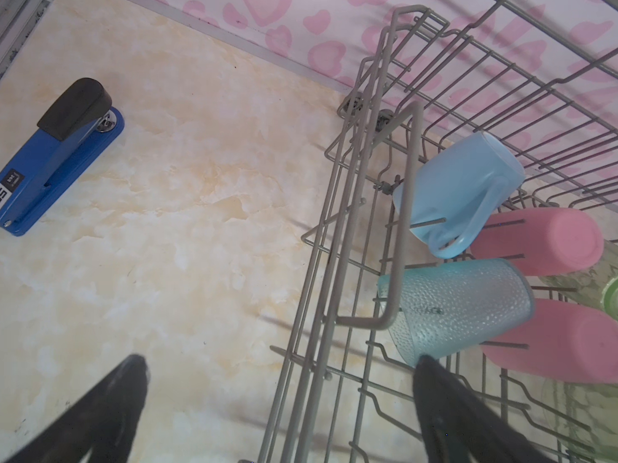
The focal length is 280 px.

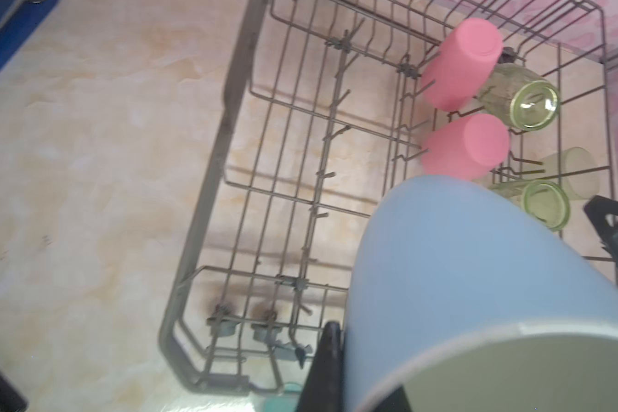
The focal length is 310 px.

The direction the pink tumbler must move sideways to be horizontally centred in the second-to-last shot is left.
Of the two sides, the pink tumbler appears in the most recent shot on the right.
